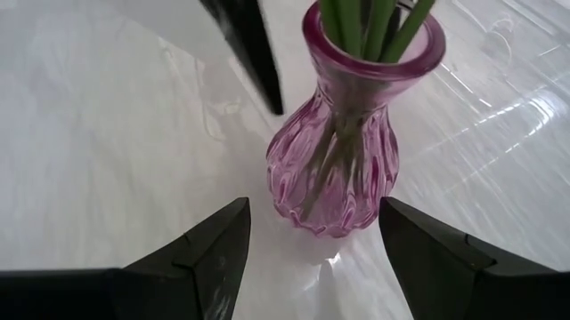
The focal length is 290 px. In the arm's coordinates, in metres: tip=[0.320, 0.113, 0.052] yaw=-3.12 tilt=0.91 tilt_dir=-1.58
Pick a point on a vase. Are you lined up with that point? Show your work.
Vase: at (333, 163)
Spot straight below the gripper: (303, 252)
Offset right in the image ≈ 0.007 m
Offset up in the image ≈ 0.017 m
Image right, in the arm's axes = (cos(yaw), sin(yaw)) = (cos(-3.12), sin(-3.12)) = (-1.000, -0.022)
Image up, in the arm's axes = (-sin(yaw), cos(yaw)) = (0.022, -1.000)
Move = offset right × image right + offset up × image up = 0.007 × (-1.000, -0.022) + 0.017 × (0.022, -1.000) = (-0.007, -0.017) m
New position = tip + move = (0.320, 0.113) + (-0.007, -0.017) = (0.313, 0.096) m
Distance to move = √((-0.007)² + (-0.017)²) = 0.018 m
Lined up (within 0.02 m)? 0.018 < 0.02, so yes
